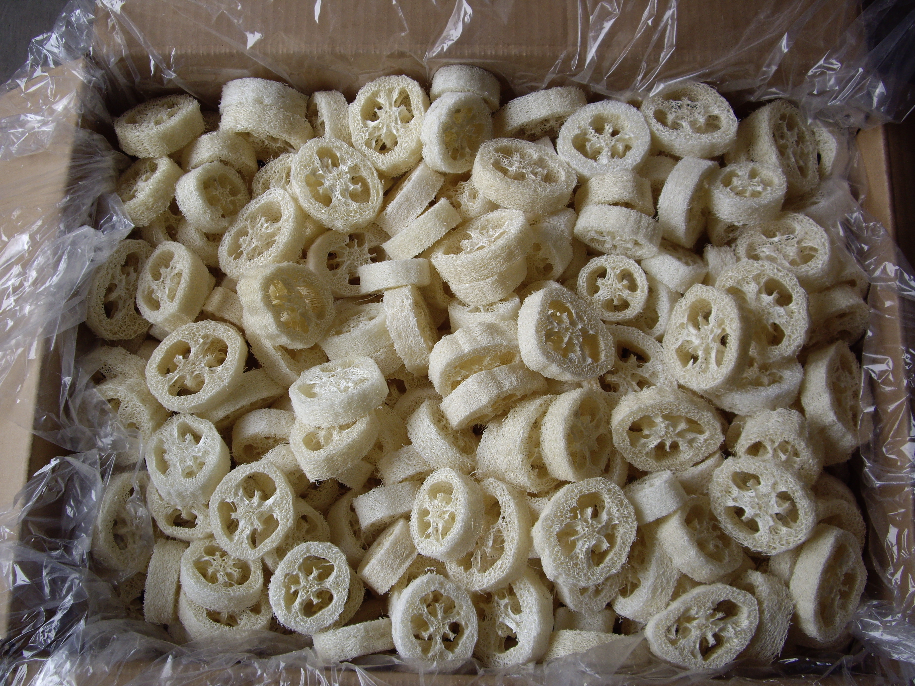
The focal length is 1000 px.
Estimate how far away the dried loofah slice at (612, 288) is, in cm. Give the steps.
Edges: (576, 288), (648, 288)
Real size ≈ 4.9 cm
Apparent size = 648 − 576 = 72 px
Depth = focal length × real size ÷ apparent size = 1000 × 4.9 ÷ 72 = 68.1 cm
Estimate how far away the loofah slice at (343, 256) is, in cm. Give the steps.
Edges: (306, 256), (387, 256)
Real size ≈ 6.1 cm
Apparent size = 387 − 306 = 81 px
Depth = focal length × real size ÷ apparent size = 1000 × 6.1 ÷ 81 = 75.3 cm
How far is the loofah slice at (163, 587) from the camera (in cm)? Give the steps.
Edges: (170, 539), (156, 623)
Real size ≈ 5.8 cm
Apparent size = √((170 − 156)² + (623 − 539)²) = 85 px
Depth = focal length × real size ÷ apparent size = 1000 × 5.8 ÷ 85 = 68.2 cm
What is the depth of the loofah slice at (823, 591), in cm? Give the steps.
Edges: (845, 530), (809, 637)
Real size ≈ 7.3 cm
Apparent size = √((845 − 809)² + (637 − 530)²) = 113 px
Depth = focal length × real size ÷ apparent size = 1000 × 7.3 ÷ 113 = 64.6 cm
